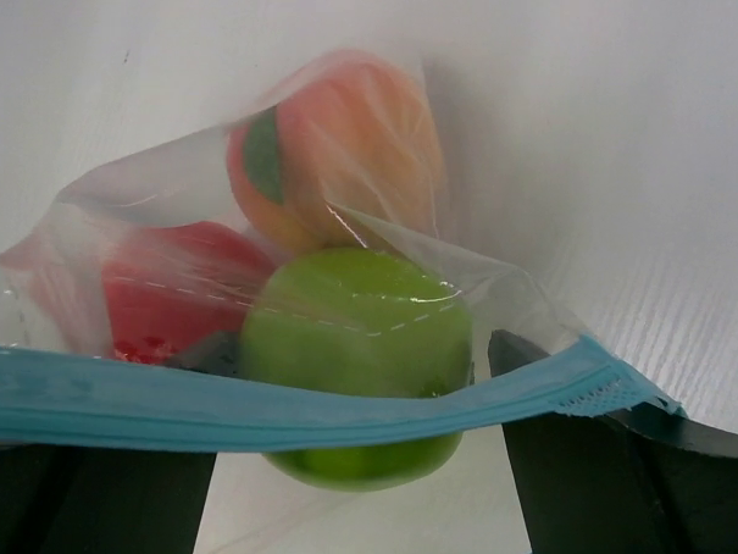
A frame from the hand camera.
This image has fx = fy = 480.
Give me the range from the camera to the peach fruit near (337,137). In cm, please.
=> Approximately 16.2 cm.
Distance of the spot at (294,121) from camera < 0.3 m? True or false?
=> True.
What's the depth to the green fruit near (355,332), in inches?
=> Approximately 5.0 in.
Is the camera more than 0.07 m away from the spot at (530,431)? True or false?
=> True.
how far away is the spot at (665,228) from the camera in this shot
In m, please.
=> Approximately 0.182 m.
